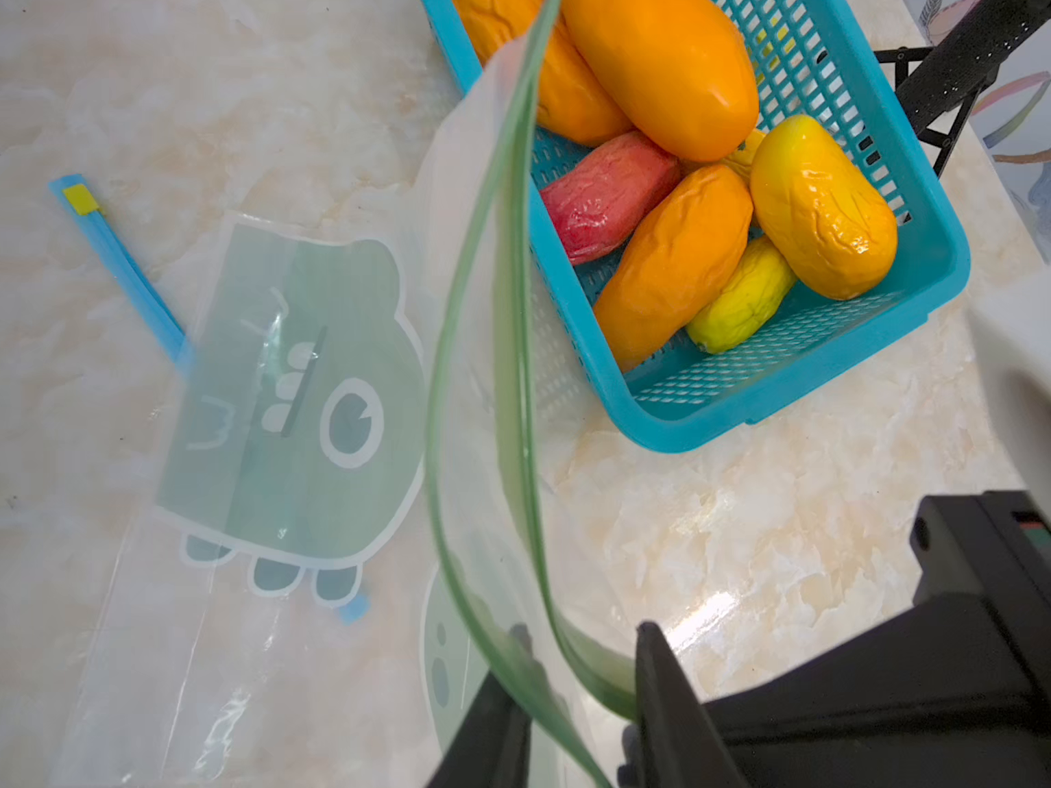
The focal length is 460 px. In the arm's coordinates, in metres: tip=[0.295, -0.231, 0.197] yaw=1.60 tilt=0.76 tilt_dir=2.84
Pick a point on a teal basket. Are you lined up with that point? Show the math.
Teal basket: pixel (717, 391)
Where the gripper would land if it went straight down: (586, 651)
Gap right in the picture ≈ 0.099 m
Gap up in the picture ≈ 0.081 m
Picture right, in the arm's axes = (cos(yaw), sin(yaw)) = (cos(1.60), sin(1.60)) = (-0.029, 1.000)
Picture up, in the arm's axes = (-sin(yaw), cos(yaw)) = (-1.000, -0.029)
Move = gap right × picture right + gap up × picture up = 0.099 × (-0.029, 1.000) + 0.081 × (-1.000, -0.029) = (-0.084, 0.097) m
Goal = tip + move = (0.295, -0.231) + (-0.084, 0.097) = (0.211, -0.134) m
Distance to move = √((-0.084)² + 0.097²) = 0.128 m
Lined up (within 0.02 m)? 0.128 ≥ 0.02, so no
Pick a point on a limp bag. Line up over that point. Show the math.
Limp bag: pixel (287, 665)
Where the gripper would land if it went straight down: (586, 651)
Gap right in the picture ≈ -0.099 m
Gap up in the picture ≈ -0.043 m
Picture right, in the arm's axes = (cos(yaw), sin(yaw)) = (cos(1.60), sin(1.60)) = (-0.029, 1.000)
Picture up, in the arm's axes = (-sin(yaw), cos(yaw)) = (-1.000, -0.029)
Move = gap right × picture right + gap up × picture up = -0.099 × (-0.029, 1.000) + (-0.043) × (-1.000, -0.029) = (0.046, -0.098) m
Goal = tip + move = (0.295, -0.231) + (0.046, -0.098) = (0.341, -0.329) m
Distance to move = √(0.046² + (-0.098)²) = 0.108 m
Lined up before the move (within 0.02 m)? 0.108 ≥ 0.02, so no
